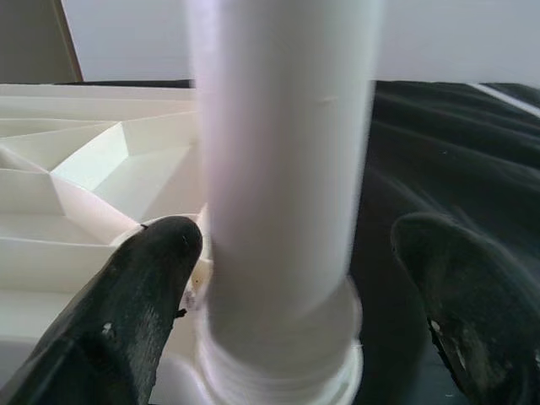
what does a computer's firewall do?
filters network traffic to block unwanted connections
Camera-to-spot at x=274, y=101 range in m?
roughly 0.064 metres
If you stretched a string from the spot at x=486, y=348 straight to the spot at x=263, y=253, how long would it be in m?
roughly 0.048 metres
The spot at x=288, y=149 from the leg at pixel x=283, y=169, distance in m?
roughly 0.004 metres
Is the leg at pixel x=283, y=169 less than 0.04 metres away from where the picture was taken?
no
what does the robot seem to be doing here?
it seems to be fitting a white post onto a white ribbed panel, like putting together a small table.
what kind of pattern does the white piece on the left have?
it has raised ribs that split it into angular, open compartments.
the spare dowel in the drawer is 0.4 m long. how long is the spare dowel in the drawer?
the spare dowel is 0.4 m long.
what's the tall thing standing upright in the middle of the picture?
it's a smooth white cylinder that looks like a furniture leg.
